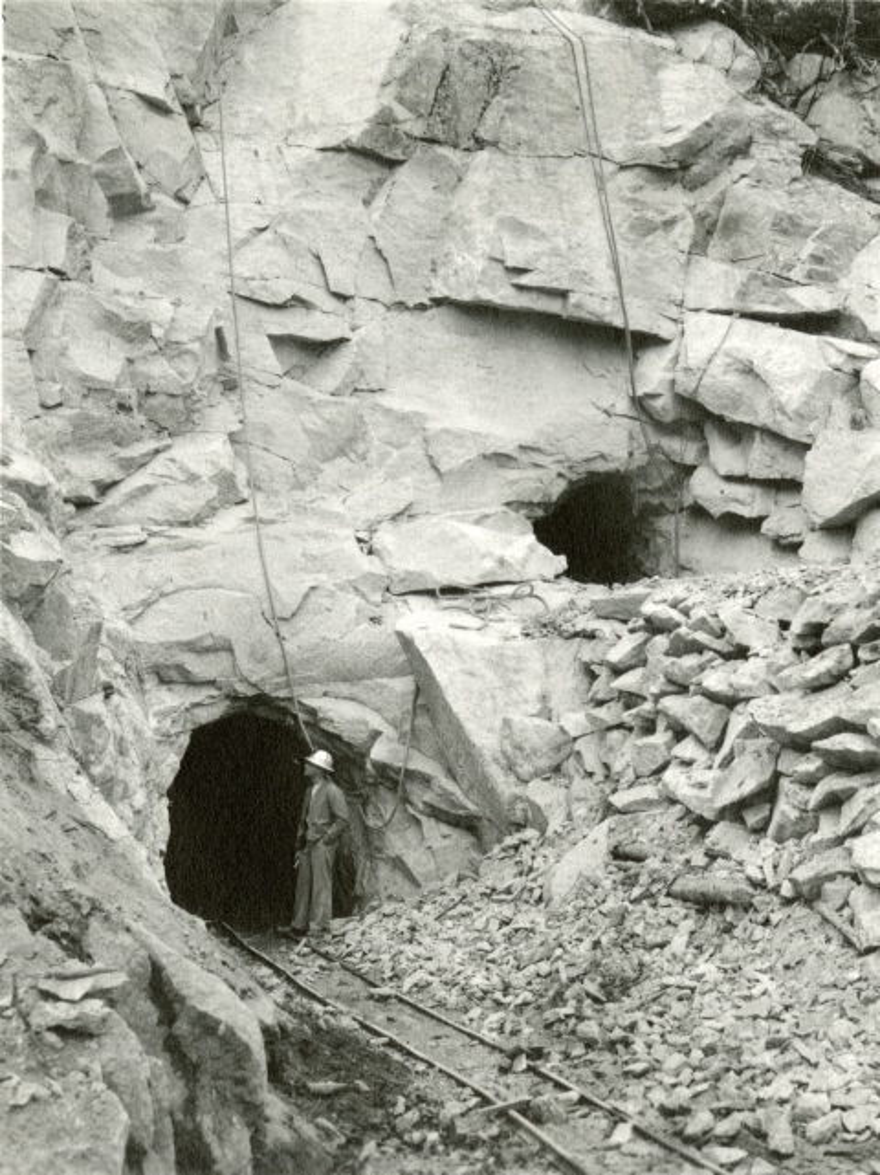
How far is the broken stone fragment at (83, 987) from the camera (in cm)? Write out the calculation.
Endpoints: (38, 988), (128, 980)
Real size ≈ 36.5 cm
Apparent size = √((128 - 38)² + (988 - 980)²) = 90 px
Focal length ≈ 1420 px
Depth = focal length × real size / apparent size = 1420 × 36.5 / 90 = 575.9 cm
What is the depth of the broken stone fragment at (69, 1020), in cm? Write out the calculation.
Endpoints: (28, 1017), (107, 1017)
Real size ≈ 31.0 cm
Apparent size = 107 - 28 = 79 px
Depth = focal length × real size / apparent size = 1420 × 31.0 / 79 = 557.2 cm
